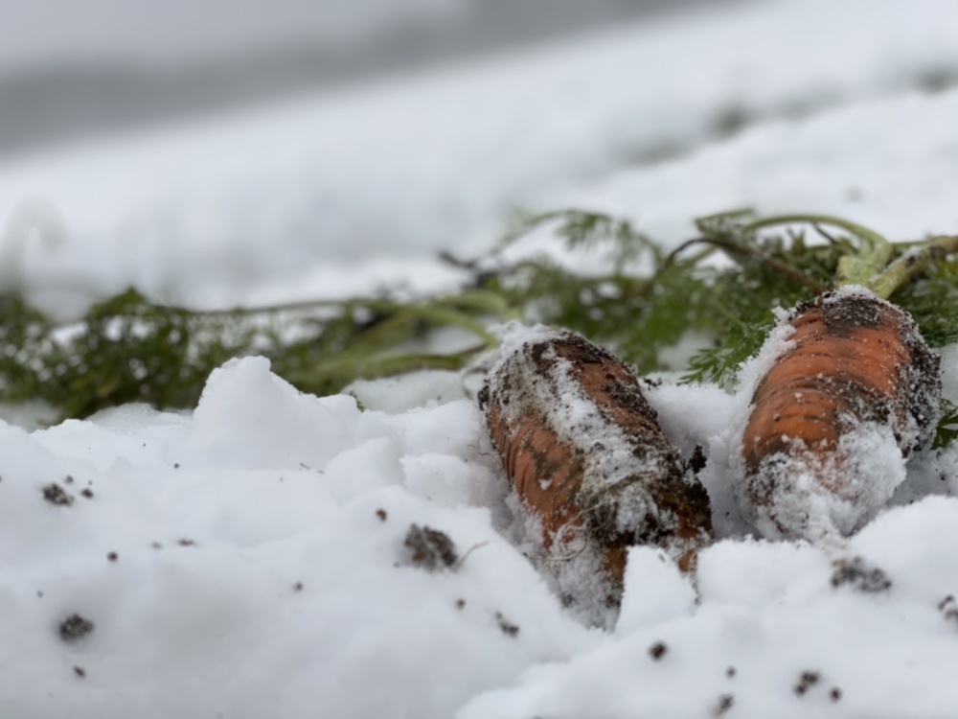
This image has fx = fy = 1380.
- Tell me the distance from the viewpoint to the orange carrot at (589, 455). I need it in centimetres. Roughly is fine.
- 32 cm
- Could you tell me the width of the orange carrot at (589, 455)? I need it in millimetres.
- 37 mm
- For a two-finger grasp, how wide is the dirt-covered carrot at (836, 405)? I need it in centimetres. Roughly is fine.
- 4 cm
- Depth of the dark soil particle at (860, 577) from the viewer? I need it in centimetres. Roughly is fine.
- 29 cm
